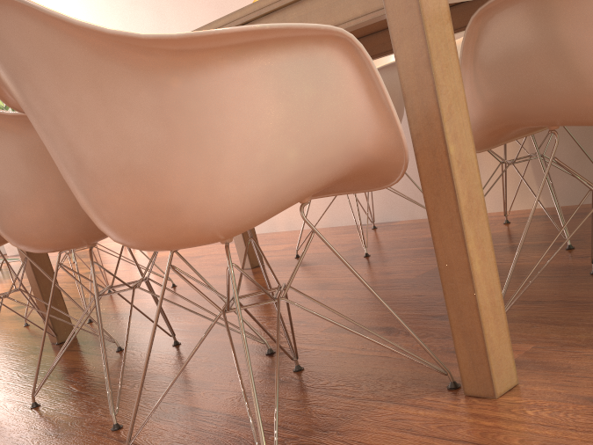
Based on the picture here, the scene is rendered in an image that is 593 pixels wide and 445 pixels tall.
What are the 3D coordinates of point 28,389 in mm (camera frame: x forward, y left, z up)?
(2368, 824, -510)

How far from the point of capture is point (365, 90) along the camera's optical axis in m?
1.34

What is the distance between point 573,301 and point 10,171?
4.43ft

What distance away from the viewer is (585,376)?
1.40m

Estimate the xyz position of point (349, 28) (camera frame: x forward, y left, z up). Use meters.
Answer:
(1.48, -0.10, 0.35)

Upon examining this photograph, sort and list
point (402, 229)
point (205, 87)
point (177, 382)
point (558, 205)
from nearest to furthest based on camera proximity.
point (205, 87) → point (177, 382) → point (558, 205) → point (402, 229)

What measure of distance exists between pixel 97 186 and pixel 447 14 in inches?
25.6

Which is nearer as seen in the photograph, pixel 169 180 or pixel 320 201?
pixel 169 180

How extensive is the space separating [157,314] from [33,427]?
0.68m

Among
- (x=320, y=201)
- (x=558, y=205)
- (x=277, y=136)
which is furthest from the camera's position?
(x=320, y=201)

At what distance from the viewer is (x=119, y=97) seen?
3.90ft

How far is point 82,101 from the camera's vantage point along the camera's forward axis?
1.22 meters

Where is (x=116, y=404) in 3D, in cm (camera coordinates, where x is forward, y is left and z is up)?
(198, 47, -47)

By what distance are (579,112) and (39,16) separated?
0.98 meters

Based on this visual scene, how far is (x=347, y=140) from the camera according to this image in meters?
1.36

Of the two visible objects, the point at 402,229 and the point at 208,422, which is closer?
the point at 208,422

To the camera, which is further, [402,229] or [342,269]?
[402,229]

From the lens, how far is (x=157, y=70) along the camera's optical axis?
1.16 metres

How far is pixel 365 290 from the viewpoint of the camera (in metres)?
2.55

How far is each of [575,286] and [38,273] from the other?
6.28 ft

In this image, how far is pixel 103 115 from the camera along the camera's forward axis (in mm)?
1211

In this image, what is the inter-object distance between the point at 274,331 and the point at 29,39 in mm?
1294

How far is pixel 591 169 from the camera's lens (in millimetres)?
3020
